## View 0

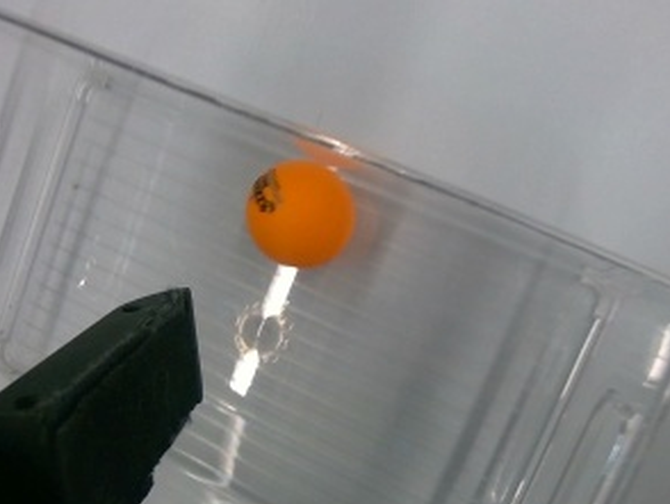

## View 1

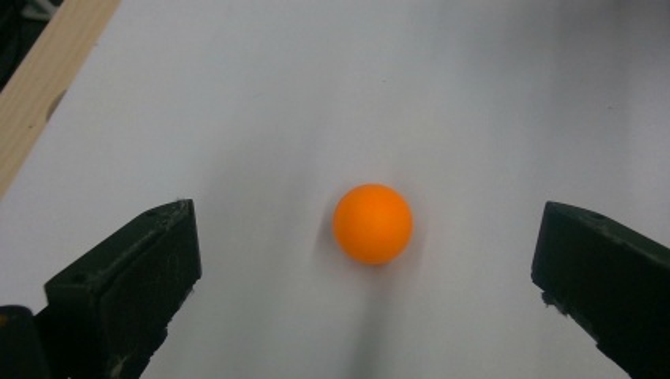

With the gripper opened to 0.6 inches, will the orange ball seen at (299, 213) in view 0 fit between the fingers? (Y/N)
N
